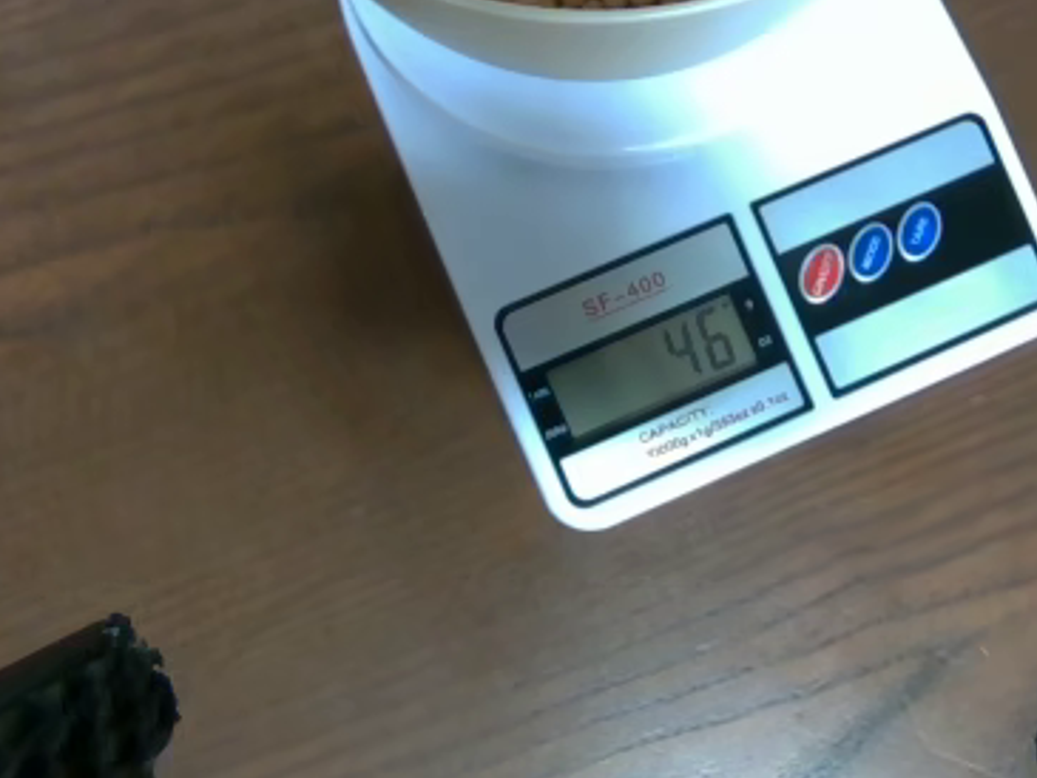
Prompt: Ignore everything else; how wide is the display at (691, 350)?
Response: 19 millimetres.

Prompt: Tell me the distance from the camera to the bowl at (691, 26).
A) 172 millimetres
B) 44 millimetres
C) 87 millimetres
Response: A)

Prompt: What is the true 3D distance from the bowl at (691, 26) to the white scale at (748, 239)?
A) 80 millimetres
B) 43 millimetres
Response: A)

